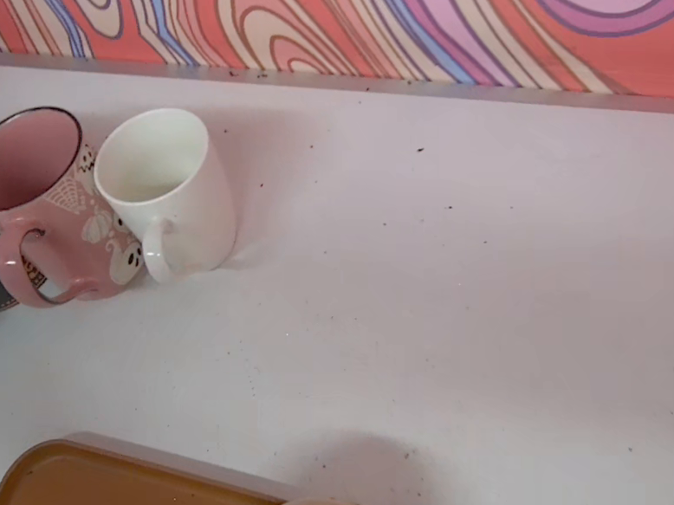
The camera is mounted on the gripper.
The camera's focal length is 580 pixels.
Q: Would you say the white mug near column 157, row 171 is wider than 1.5 inches?
A: Yes.
Q: Please report the distance between the lens and the white mug near column 157, row 171. Measure in inches.
A: 16.9 inches.
